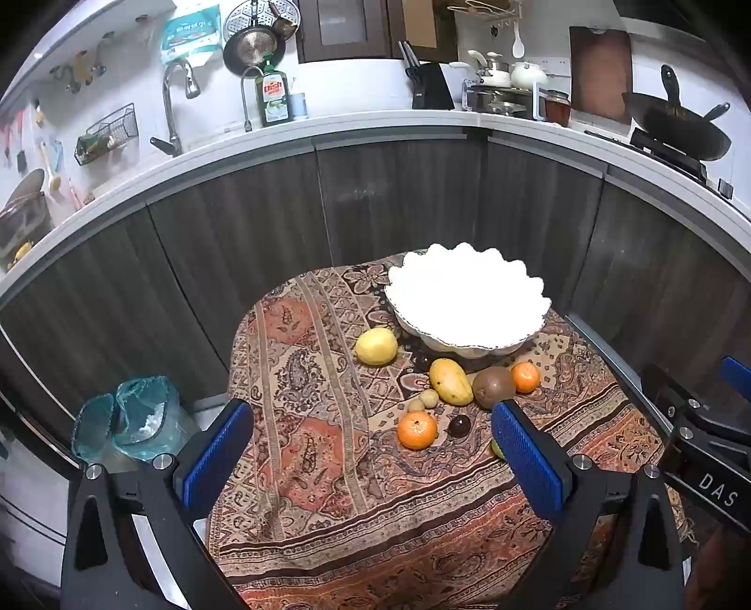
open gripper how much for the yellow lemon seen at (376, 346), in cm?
6.5
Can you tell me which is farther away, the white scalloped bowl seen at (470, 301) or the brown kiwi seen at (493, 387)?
white scalloped bowl
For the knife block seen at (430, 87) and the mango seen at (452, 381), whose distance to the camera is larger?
knife block
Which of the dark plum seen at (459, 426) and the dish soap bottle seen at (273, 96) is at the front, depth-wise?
dark plum
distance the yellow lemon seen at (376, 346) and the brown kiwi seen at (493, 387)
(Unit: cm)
17.3
